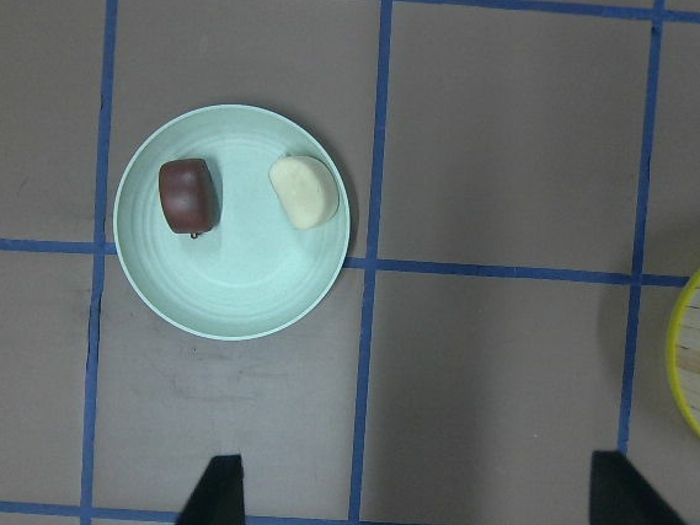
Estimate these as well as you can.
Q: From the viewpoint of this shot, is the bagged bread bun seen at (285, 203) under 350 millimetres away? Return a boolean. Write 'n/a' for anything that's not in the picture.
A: n/a
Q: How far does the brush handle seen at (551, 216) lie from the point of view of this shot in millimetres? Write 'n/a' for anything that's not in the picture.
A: n/a
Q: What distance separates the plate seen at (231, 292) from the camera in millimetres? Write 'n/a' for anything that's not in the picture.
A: 513
